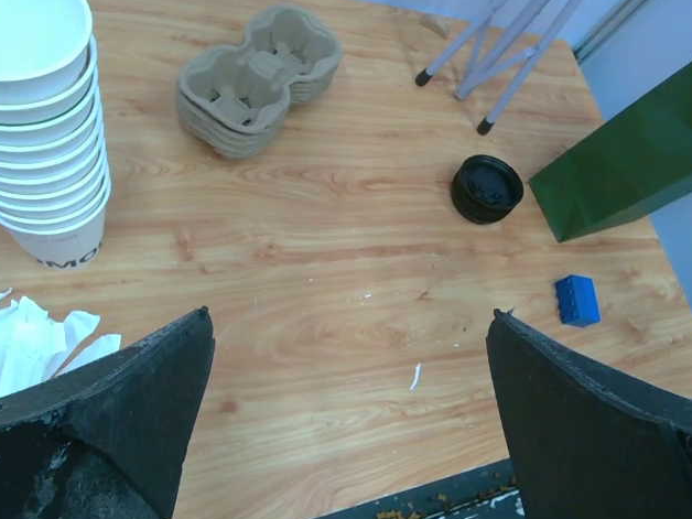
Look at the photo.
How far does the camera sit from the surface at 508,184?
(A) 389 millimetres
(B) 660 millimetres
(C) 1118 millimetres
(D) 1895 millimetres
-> B
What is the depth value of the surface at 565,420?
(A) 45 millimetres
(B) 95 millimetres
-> B
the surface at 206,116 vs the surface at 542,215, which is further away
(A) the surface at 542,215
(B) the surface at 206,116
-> A
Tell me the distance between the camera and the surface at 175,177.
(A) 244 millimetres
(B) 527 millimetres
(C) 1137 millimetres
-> B
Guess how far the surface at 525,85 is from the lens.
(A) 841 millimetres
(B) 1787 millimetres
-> A
